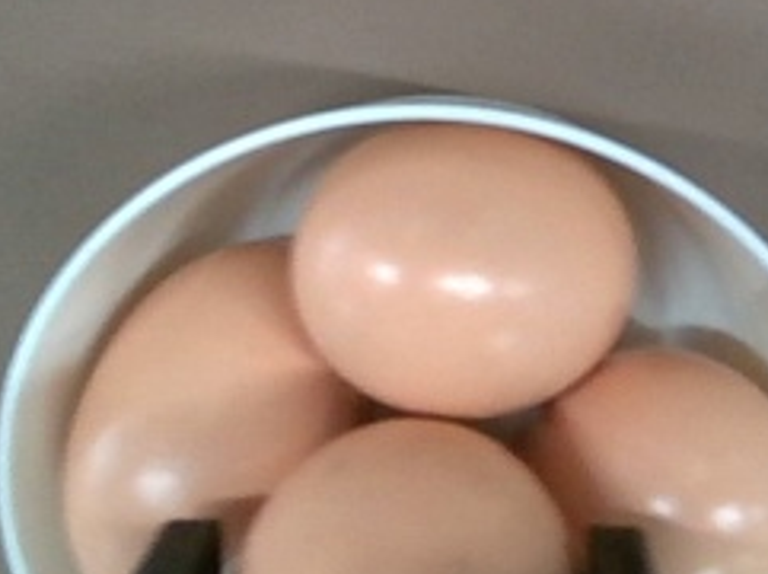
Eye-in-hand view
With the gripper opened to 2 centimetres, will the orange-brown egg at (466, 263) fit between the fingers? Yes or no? no
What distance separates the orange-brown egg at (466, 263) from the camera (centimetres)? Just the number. 15.5
